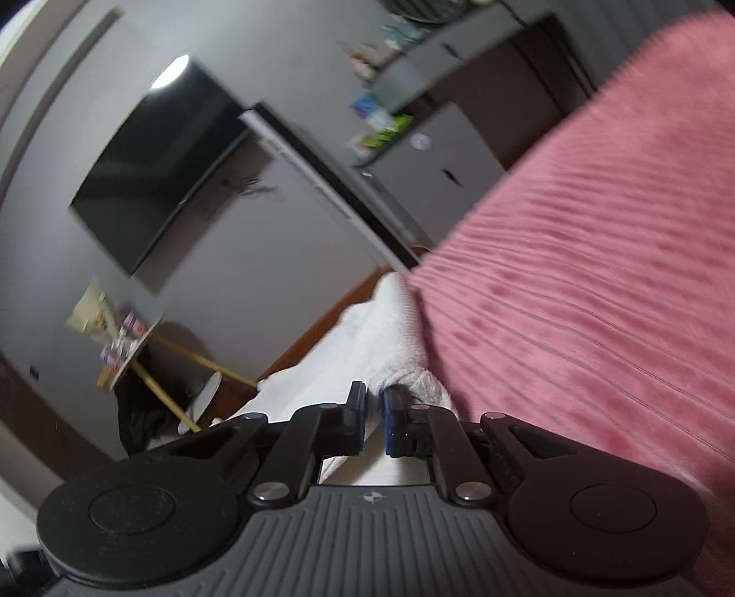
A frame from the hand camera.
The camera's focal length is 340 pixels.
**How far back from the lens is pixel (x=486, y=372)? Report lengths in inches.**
6.5 in from the camera.

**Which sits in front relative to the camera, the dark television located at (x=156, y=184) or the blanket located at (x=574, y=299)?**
The blanket is in front.

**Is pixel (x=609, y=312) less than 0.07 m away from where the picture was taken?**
No

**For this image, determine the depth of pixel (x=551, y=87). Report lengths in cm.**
Its depth is about 132.7 cm.

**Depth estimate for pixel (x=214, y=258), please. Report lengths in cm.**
I'd say 152.1 cm.

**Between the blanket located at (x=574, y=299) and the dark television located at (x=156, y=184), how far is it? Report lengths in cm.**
161.9 cm

